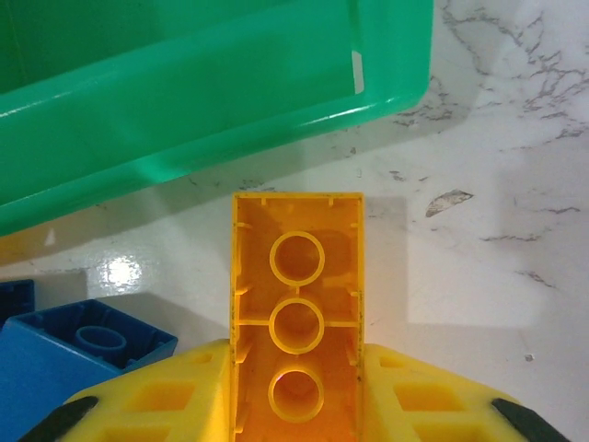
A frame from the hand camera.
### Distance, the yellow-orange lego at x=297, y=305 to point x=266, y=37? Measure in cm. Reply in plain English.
approx 5.9 cm

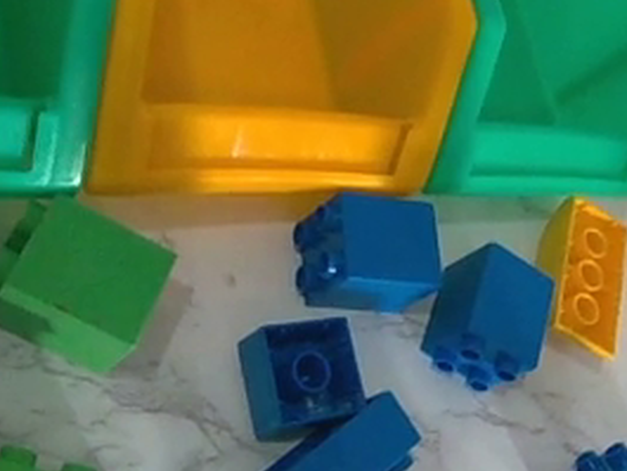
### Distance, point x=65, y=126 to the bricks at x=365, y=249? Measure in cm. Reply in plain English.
approx 10.5 cm

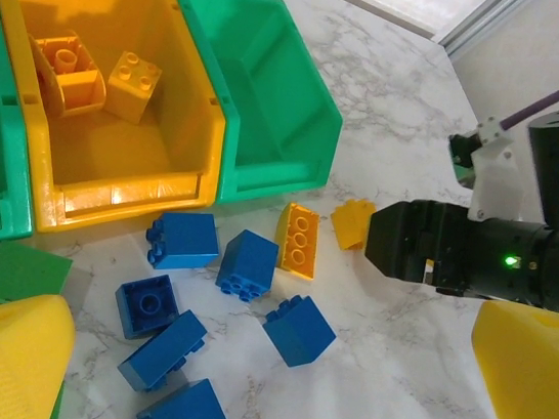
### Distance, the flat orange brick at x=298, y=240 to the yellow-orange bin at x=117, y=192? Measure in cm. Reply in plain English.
approx 16.0 cm

